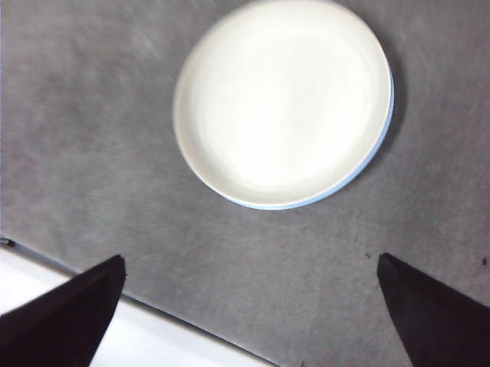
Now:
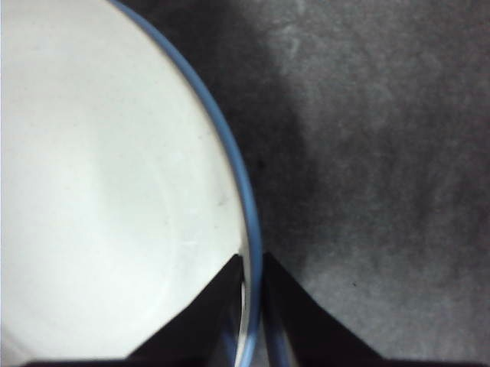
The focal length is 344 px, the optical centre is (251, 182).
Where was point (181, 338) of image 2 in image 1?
on the gripper
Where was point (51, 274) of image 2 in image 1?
[245, 134]
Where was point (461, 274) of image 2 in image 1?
[457, 131]
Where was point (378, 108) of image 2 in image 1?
[430, 69]
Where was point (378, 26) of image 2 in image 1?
[434, 42]
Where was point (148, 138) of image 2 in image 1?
[323, 73]
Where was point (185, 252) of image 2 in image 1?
[327, 124]
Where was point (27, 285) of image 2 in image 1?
[227, 139]
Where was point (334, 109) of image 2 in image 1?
[412, 68]
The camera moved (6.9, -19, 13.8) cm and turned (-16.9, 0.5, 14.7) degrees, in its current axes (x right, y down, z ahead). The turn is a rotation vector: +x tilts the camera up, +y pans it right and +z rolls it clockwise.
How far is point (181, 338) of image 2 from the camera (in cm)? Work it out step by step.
In image 1: it moves with the camera, so can't triangulate
Depth by eye ≈ 7.3 cm
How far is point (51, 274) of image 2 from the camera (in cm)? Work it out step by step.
In image 1: (245, 134)
Lens distortion: small
Corrected for the turn = (245, 134) rotated by (16.9, -0.5, -14.7) degrees = (214, 28)
Shift in y = 28 - 274 = -246 px
Pixels from centre = 28 - 182 = -154 px
Depth = (focal length × move down - pixels from centre × move ahead) / shift = (344 × (-19) - (-154) × 13.8) / (-246) = (-6536 - (-2125.2)) / (-246) = -4410.8 / (-246) = 17.9 cm
